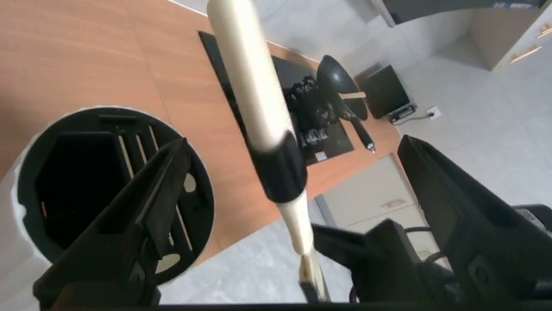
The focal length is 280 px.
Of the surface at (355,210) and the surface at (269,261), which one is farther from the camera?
the surface at (355,210)
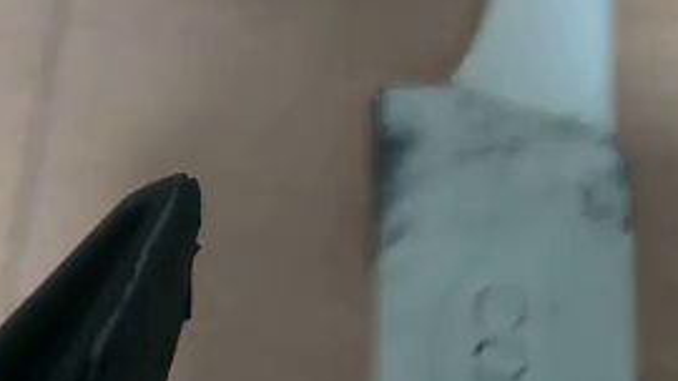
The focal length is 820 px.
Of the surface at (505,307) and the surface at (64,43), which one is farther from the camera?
the surface at (64,43)
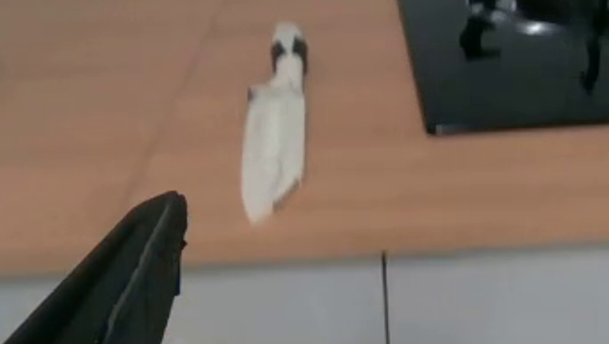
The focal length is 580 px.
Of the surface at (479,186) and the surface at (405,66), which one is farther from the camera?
the surface at (405,66)
